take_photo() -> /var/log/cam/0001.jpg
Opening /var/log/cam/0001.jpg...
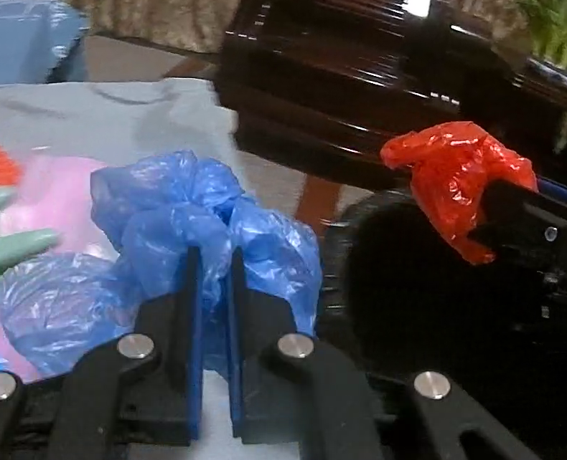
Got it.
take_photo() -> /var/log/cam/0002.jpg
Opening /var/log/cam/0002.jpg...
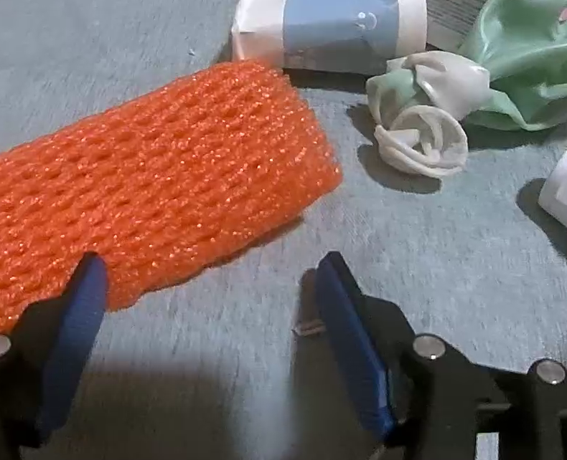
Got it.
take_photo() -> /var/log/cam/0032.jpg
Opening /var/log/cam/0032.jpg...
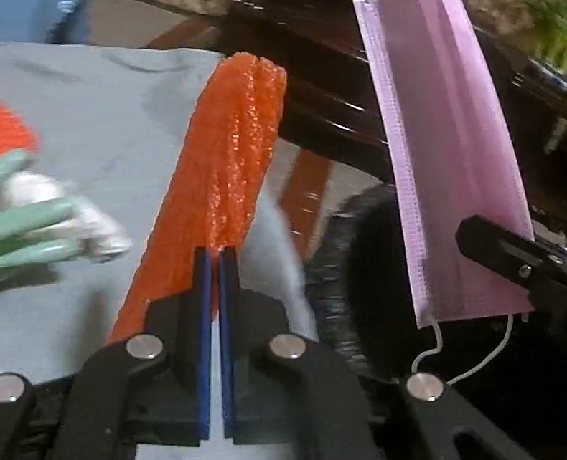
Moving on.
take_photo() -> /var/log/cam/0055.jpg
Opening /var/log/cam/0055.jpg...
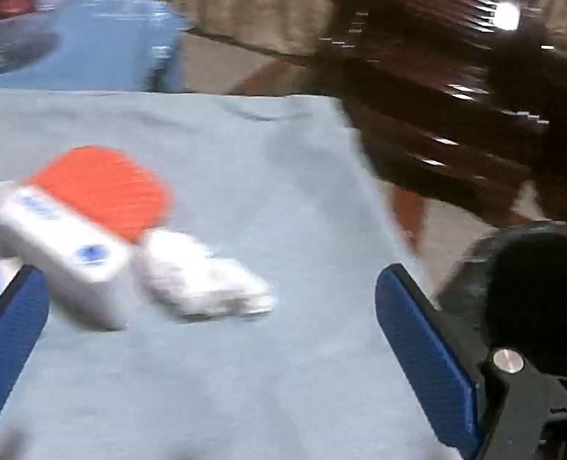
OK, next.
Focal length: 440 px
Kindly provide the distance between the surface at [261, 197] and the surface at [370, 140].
101.3 centimeters
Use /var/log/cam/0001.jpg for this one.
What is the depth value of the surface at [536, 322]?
42.6 centimeters
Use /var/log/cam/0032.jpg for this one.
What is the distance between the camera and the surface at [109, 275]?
28.6 centimeters
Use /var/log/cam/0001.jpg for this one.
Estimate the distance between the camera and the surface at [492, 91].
148.1 centimeters
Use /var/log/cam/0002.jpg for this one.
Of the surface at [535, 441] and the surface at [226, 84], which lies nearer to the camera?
the surface at [535, 441]
